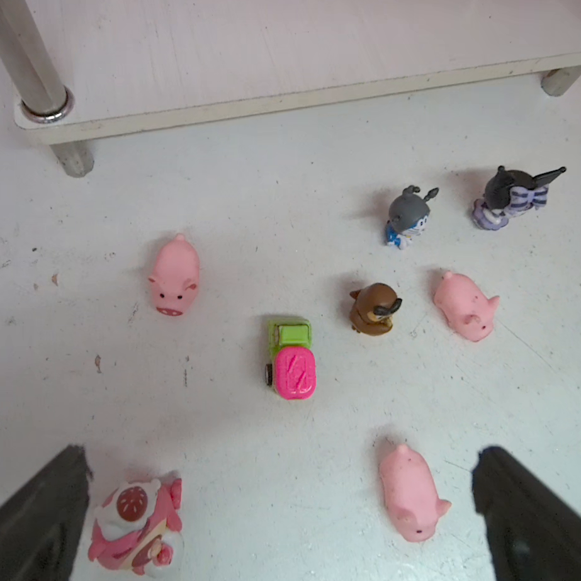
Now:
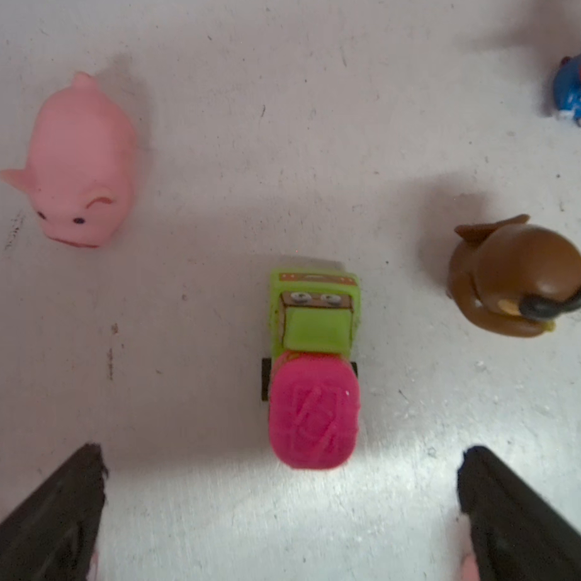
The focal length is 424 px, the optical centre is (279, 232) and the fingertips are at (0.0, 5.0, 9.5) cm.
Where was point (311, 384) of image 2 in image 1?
[294, 355]
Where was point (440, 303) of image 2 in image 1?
[350, 333]
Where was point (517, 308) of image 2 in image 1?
[374, 315]
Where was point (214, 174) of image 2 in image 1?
[234, 279]
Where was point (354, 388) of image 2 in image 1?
[313, 361]
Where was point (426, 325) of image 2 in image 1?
[344, 344]
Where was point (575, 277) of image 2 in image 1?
[392, 298]
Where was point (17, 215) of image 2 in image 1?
[135, 304]
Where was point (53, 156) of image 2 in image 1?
[169, 266]
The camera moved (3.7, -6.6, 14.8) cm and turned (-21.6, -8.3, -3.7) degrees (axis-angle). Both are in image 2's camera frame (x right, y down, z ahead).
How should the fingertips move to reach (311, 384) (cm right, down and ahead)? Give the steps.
Same point in image 1: (294, 355)
Lens distortion: small
Without the rotation = (294, 355) rotated by (21.6, 8.3, 3.7) degrees = (353, 195)
Disparity in y = 195 - 384 = -189 px
Pixels from centre = 195 - 232 = -37 px
Depth = (focal length * move down - pixels from centre * move ahead) / disparity = (424 * (-6.6) - (-37) * 14.8) / (-189) = (-2798.4 - (-547.6)) / (-189) = -2250.8 / (-189) = 11.9 cm
Right of the camera ≈ 0.9 cm
Down from the camera ≈ 4.0 cm
From the fingertips = (right, down, depth) - fingertips = (0.9, 4.0, 11.9) - (0.0, 5.0, 9.5) = (0.9, -1.0, 2.4) cm
Would closing now pinch that exact spot? no
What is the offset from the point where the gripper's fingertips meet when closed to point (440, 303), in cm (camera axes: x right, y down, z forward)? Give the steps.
Same point in image 1: (350, 333)
Lens distortion: small, but non-square pixels can throw off triangulation
Depth by eye ≈ 14.8 cm
Right of the camera ≈ 5.6 cm
Down from the camera ≈ 2.3 cm
From the fingertips = (right, down, depth) - fingertips = (5.6, 2.3, 14.8) - (0.0, 5.0, 9.5) = (5.6, -2.7, 5.3) cm
Would closing now pinch that exact spot? no
